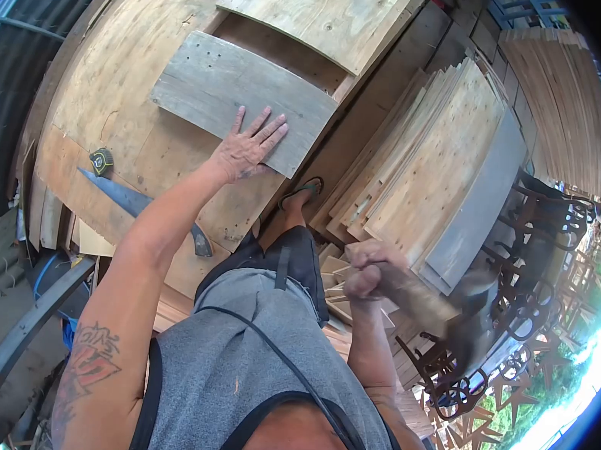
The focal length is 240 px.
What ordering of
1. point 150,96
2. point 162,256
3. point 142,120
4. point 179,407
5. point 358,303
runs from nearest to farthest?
point 179,407 → point 162,256 → point 358,303 → point 150,96 → point 142,120

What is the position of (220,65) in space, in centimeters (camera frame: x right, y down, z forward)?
(-16.4, -35.2, 40.3)

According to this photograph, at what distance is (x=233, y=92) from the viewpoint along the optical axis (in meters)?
0.428

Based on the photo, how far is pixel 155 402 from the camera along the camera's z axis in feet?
0.392

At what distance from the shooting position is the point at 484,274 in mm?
1671

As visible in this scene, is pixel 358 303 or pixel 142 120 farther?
pixel 142 120

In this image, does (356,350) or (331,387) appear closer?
(331,387)

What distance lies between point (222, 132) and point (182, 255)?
1.127ft

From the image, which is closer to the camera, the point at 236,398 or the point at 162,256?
the point at 236,398

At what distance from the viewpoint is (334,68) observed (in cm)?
49.5

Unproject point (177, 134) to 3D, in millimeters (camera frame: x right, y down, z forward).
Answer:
(-299, -228, 492)

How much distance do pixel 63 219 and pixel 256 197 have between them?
5.244 feet

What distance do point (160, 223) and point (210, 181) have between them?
0.447ft

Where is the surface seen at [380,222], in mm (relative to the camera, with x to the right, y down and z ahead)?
(354, -13, 996)

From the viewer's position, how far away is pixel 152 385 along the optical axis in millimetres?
136

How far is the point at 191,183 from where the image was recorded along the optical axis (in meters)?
0.348

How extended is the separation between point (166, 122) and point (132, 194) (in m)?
0.215

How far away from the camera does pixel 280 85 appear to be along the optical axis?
43.8 centimetres

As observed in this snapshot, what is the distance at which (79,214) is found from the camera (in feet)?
1.577

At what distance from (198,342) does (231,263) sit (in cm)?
34.3

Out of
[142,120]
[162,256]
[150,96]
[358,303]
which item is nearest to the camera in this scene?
[162,256]

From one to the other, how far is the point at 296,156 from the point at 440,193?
0.877 metres

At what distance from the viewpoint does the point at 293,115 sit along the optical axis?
18.06 inches
